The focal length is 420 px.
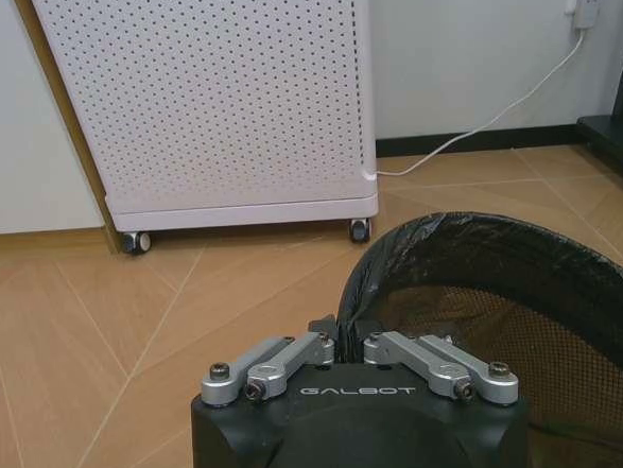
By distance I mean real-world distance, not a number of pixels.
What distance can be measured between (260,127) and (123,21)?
0.908 ft

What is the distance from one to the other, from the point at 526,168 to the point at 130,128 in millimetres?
965

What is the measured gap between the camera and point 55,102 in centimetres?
75.5

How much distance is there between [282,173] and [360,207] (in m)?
0.164

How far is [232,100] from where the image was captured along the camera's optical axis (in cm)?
73.3

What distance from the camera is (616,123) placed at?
3.435ft

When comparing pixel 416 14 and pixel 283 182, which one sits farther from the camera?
pixel 416 14

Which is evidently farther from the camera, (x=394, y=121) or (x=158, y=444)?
(x=394, y=121)

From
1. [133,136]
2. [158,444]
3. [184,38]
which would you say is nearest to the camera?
[158,444]

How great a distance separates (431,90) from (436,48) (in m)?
0.112

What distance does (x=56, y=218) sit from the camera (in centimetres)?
87.4

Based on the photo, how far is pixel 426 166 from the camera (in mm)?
1175

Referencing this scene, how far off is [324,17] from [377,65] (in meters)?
0.509

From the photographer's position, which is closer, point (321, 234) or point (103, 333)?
point (103, 333)

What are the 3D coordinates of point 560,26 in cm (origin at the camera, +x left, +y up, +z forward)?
(-64.9, 54.2, 105.2)

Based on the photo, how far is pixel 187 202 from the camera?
841 millimetres

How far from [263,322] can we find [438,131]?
83.8cm

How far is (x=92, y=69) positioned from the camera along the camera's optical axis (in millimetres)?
727

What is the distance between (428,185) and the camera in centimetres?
106.9

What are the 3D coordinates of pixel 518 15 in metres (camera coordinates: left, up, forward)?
(-0.535, 0.566, 1.049)

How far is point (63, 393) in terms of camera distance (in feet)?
1.935

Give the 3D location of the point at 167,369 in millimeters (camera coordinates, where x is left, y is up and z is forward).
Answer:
(209, -197, 608)

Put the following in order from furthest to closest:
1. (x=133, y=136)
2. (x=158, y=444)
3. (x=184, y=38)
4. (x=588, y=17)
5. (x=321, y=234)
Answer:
(x=588, y=17)
(x=321, y=234)
(x=133, y=136)
(x=184, y=38)
(x=158, y=444)
